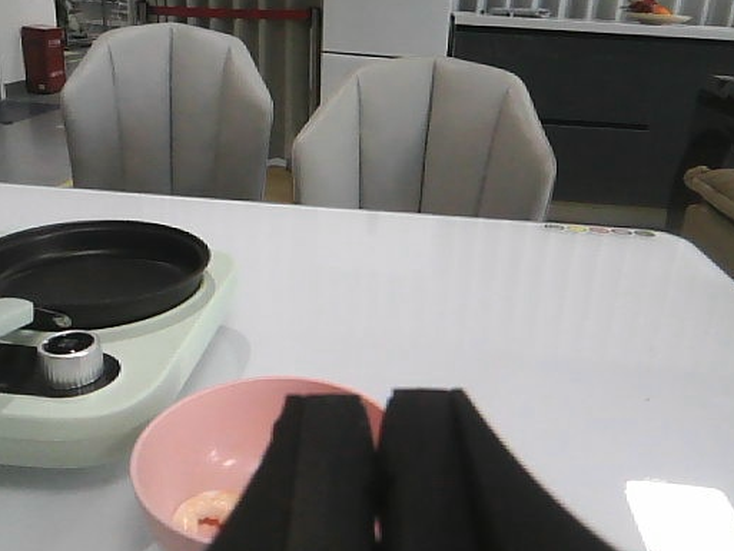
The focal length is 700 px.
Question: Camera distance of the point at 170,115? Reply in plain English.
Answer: 1765 millimetres, roughly.

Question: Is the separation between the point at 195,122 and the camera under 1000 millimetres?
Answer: No.

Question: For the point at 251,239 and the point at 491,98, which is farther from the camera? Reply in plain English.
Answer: the point at 491,98

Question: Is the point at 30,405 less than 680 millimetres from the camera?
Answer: Yes.

